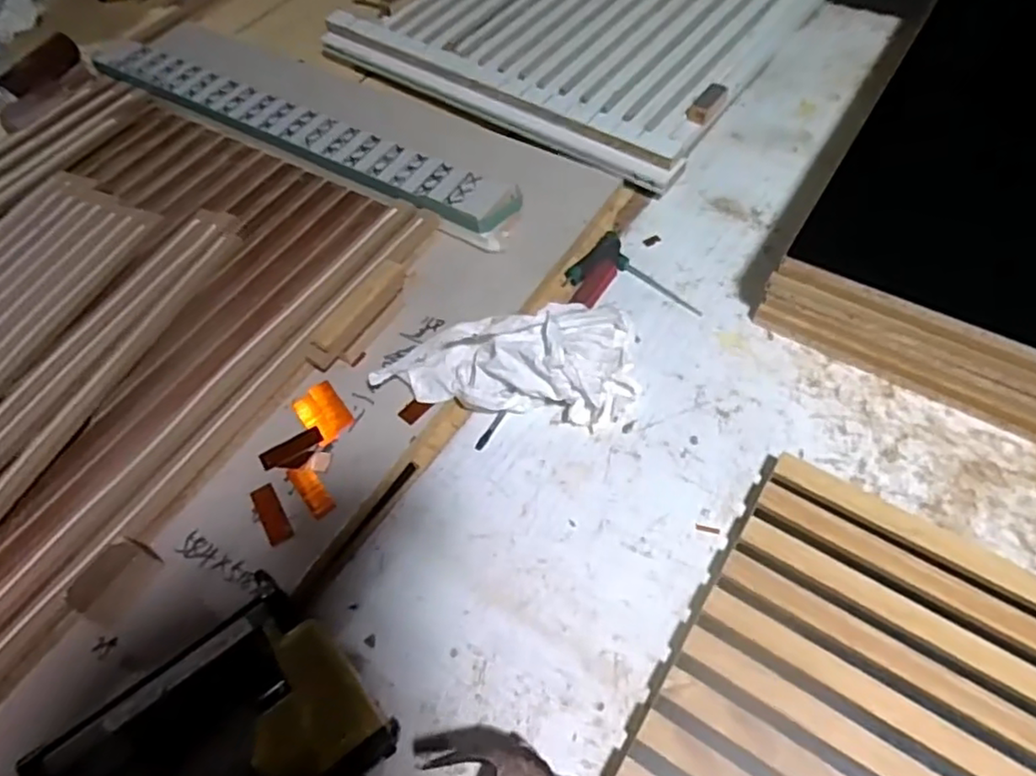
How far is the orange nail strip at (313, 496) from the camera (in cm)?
52.9
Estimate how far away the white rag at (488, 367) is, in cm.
55.8
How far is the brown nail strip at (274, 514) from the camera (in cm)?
51.9
